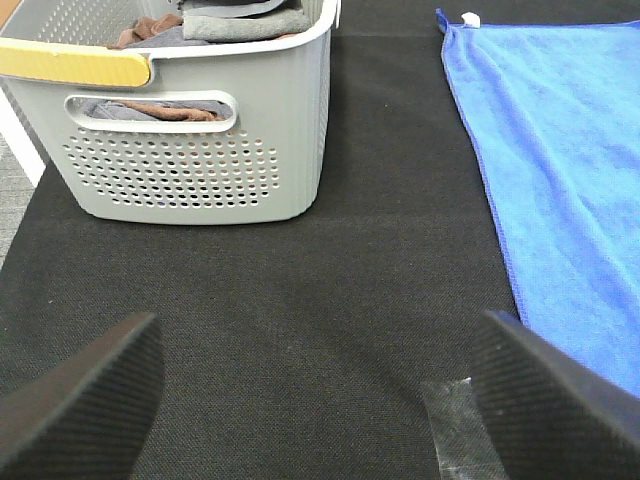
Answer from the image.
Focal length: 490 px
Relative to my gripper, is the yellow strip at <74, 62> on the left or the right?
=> It's left for the yellow strip at <74, 62>.
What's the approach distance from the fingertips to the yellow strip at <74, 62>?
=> That'd be 23.0 centimeters.
